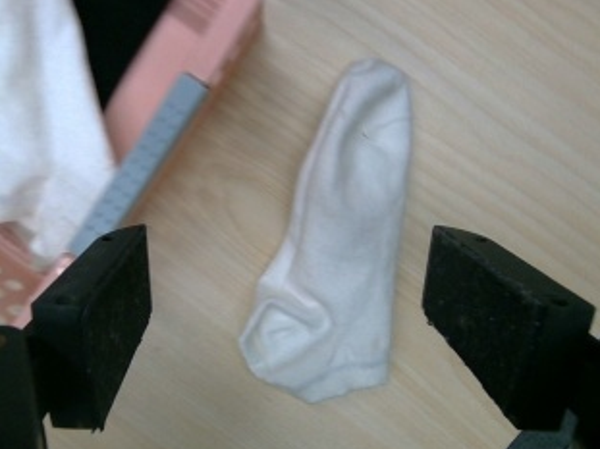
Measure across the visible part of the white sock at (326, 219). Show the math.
Real size ≈ 17.9 cm
Endpoints: (309, 401), (341, 77)
Apparent size = √((341 − 309)² + (401 − 77)²) = 326 px
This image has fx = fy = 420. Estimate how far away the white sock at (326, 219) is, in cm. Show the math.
Depth = focal length × real size ÷ apparent size = 420 × 17.9 ÷ 326 = 23.1 cm
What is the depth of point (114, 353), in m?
0.080
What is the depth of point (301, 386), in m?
0.237
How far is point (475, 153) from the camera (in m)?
0.221
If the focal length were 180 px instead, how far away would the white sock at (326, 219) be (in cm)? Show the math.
Depth = focal length × real size ÷ apparent size = 180 × 17.9 ÷ 326 = 9.9 cm
